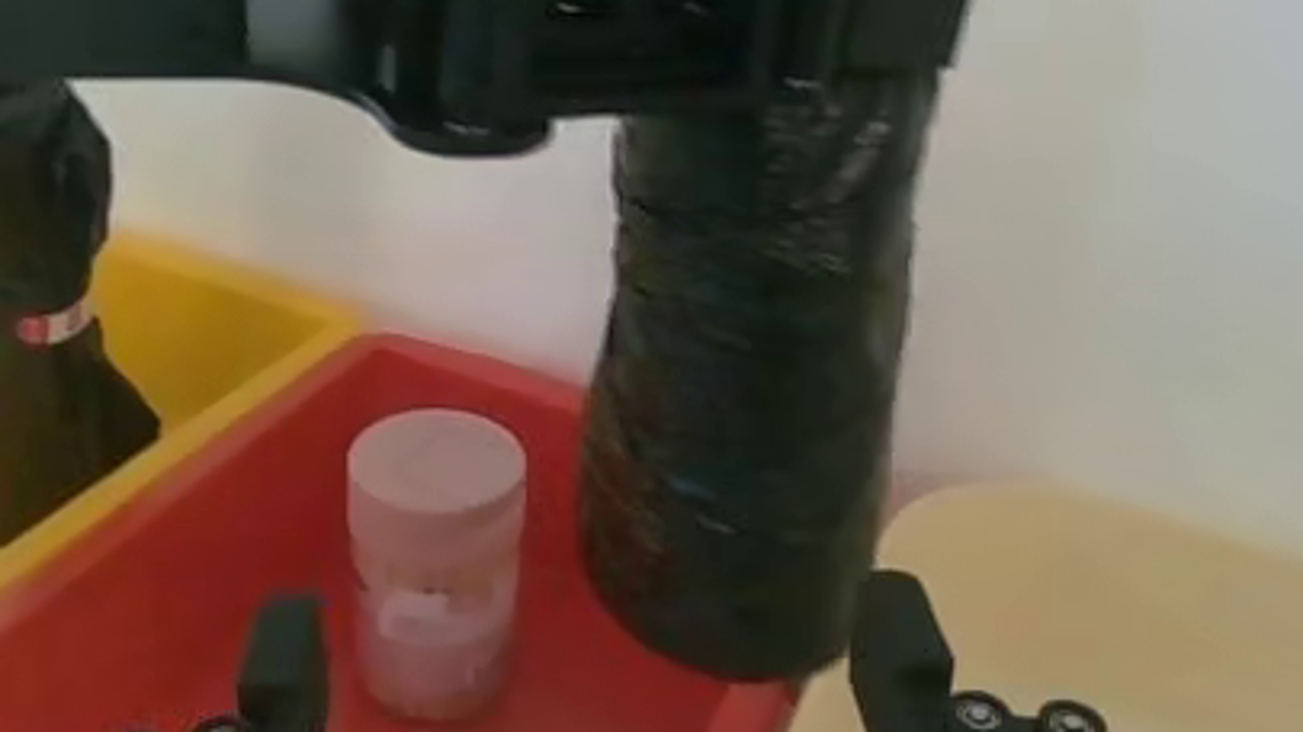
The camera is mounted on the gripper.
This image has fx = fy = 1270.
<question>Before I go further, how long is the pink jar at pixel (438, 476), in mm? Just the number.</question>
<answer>90</answer>
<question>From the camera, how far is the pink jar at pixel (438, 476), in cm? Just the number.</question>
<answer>34.4</answer>
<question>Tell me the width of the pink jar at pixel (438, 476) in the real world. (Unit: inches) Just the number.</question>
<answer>1.8</answer>
